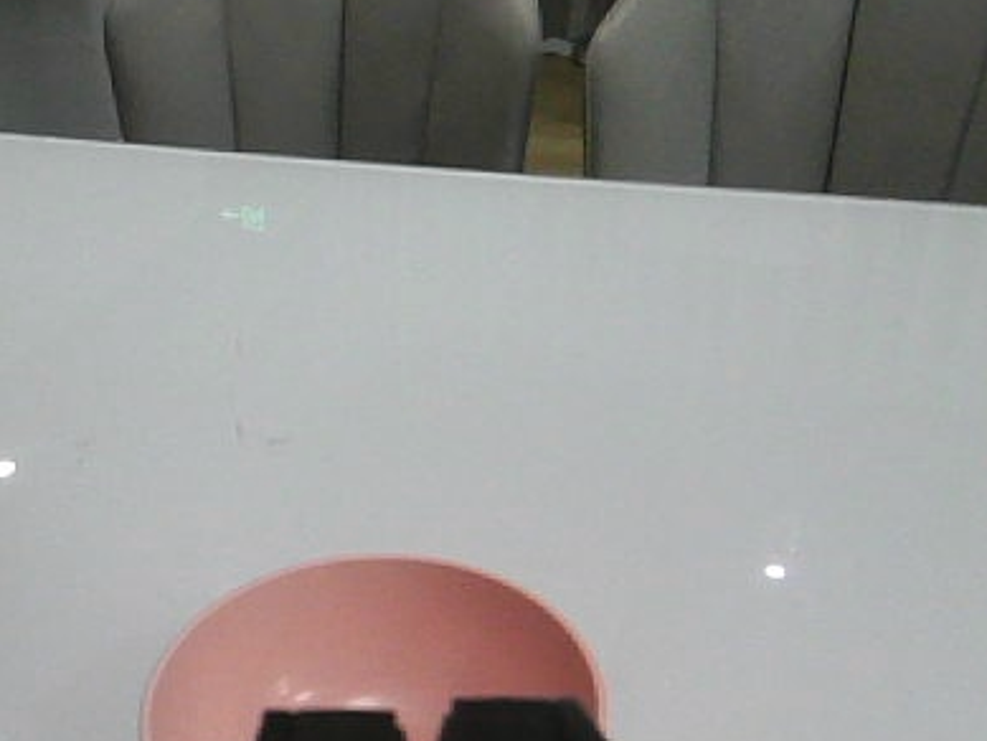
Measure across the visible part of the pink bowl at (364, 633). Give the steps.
Physical size ≈ 13.3 cm
Opposite edges: (143, 726), (572, 631)
Size in the image = sqrt((572 - 143)^2 + (726 - 631)^2) = 439 px
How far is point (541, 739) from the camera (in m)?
0.101
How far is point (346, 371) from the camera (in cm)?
65.9
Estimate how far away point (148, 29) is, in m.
1.335
